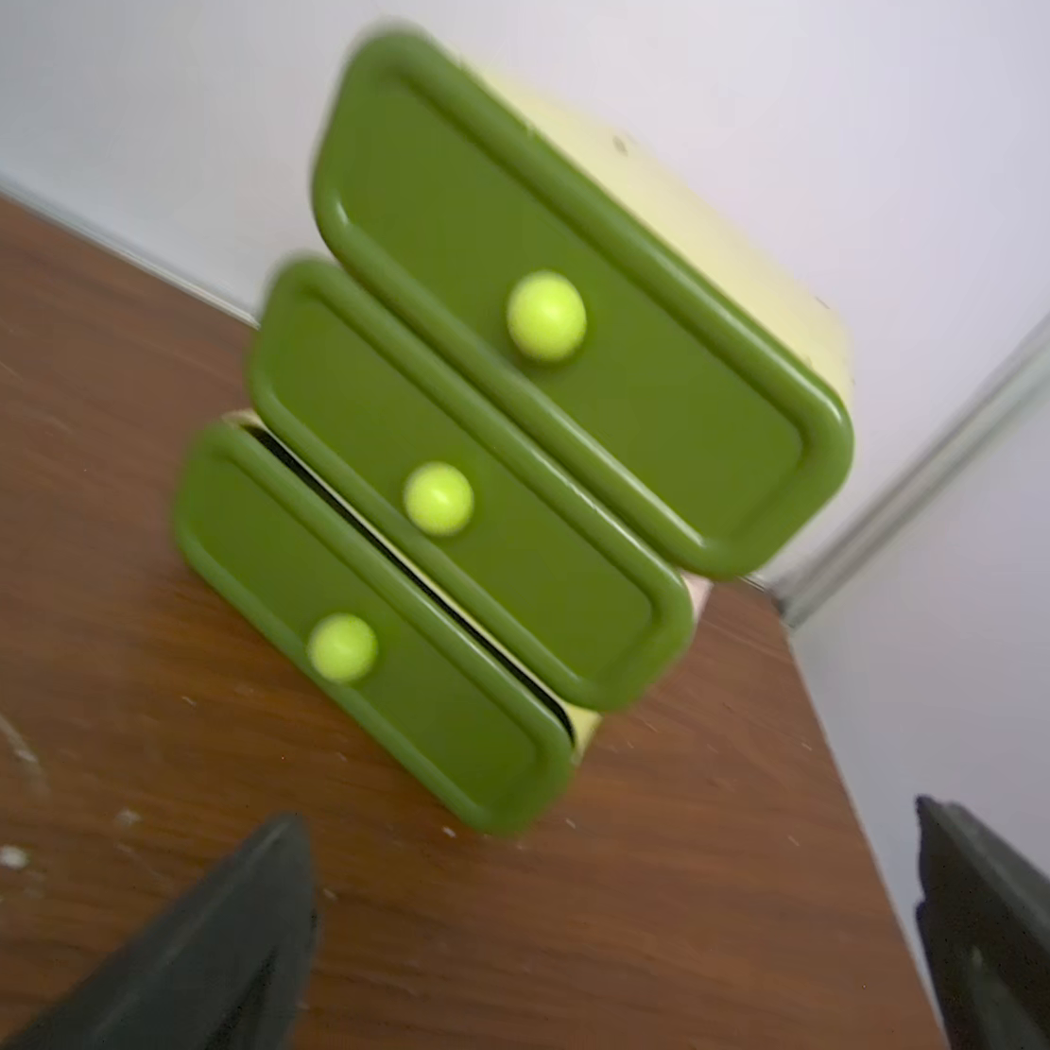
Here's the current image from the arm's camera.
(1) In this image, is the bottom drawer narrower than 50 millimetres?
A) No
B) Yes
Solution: A)
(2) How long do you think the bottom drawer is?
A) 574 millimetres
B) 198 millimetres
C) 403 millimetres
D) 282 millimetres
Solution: B)
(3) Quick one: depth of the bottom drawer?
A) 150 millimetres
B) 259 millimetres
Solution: B)
